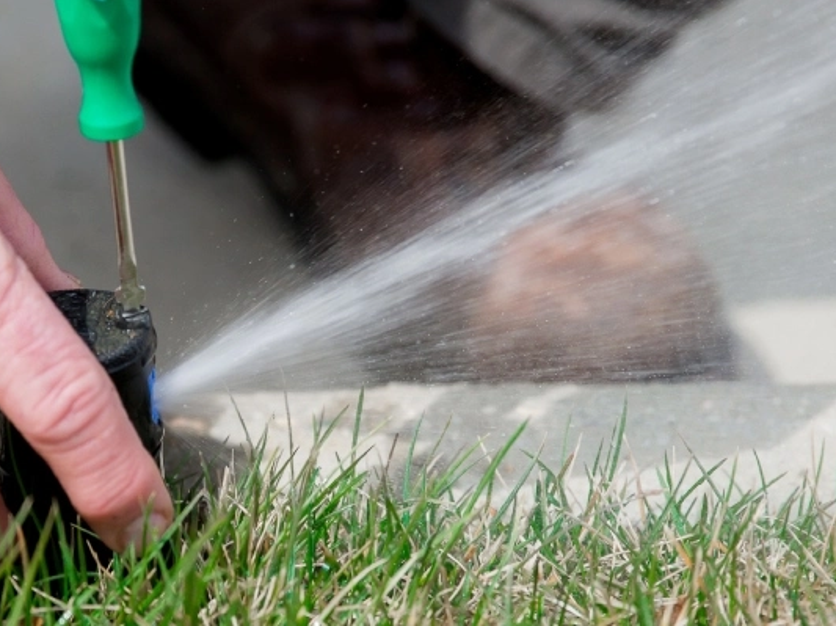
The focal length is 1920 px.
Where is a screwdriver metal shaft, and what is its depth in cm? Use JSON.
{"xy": [124, 231], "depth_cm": 49.7}
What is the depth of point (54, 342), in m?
0.450
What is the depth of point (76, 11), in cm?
45.3
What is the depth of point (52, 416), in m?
0.449
